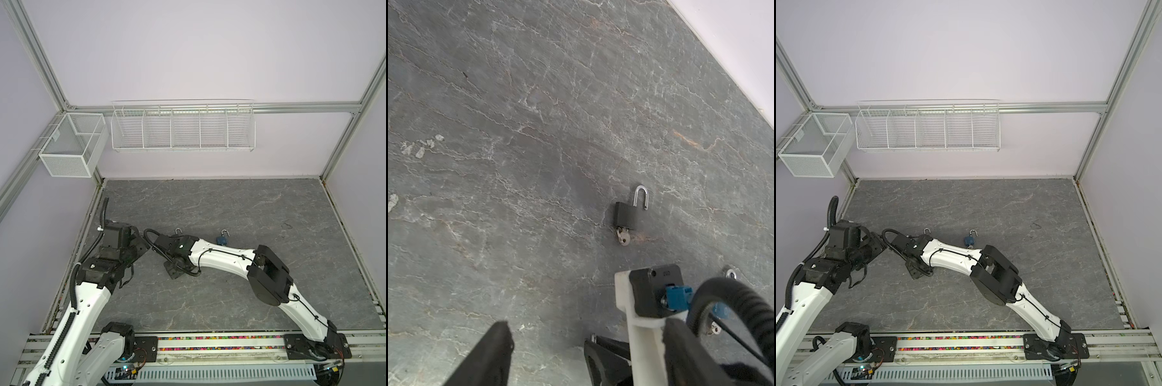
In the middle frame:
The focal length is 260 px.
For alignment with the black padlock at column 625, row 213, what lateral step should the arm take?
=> Right by 2.3 in
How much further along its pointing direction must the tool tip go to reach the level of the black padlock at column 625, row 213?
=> About 8.4 in
